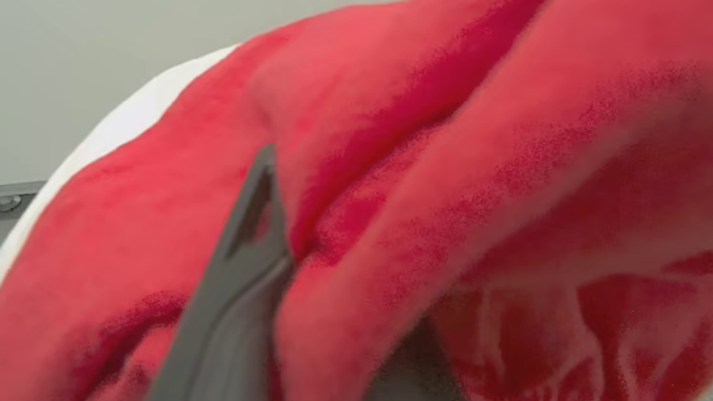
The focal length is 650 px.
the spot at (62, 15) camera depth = 74cm
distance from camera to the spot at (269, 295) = 8cm
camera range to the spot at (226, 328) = 7cm
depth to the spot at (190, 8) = 74cm
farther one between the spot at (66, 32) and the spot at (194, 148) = the spot at (66, 32)
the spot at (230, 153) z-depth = 13cm
